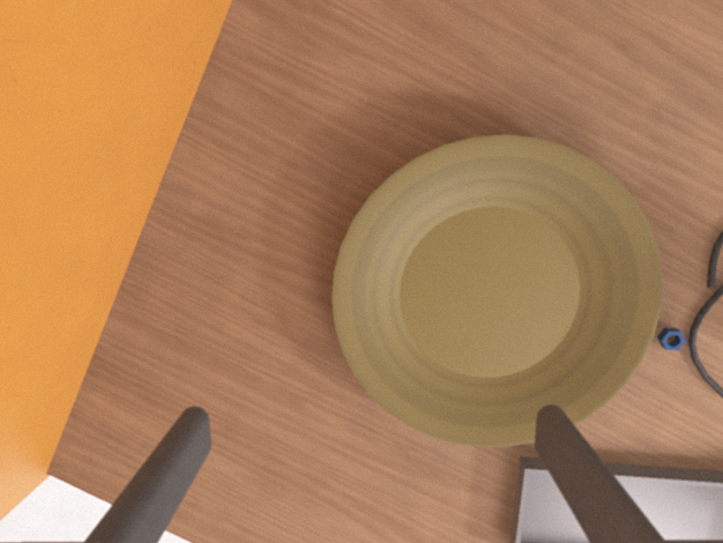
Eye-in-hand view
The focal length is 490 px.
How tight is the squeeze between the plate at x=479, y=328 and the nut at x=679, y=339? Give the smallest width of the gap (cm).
2.3
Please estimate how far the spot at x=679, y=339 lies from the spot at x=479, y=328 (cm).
15.7
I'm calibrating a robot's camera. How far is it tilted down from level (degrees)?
76
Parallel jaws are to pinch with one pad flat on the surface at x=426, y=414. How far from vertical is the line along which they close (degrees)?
25
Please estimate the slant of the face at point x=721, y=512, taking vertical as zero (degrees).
90
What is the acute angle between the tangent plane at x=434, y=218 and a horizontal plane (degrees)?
17
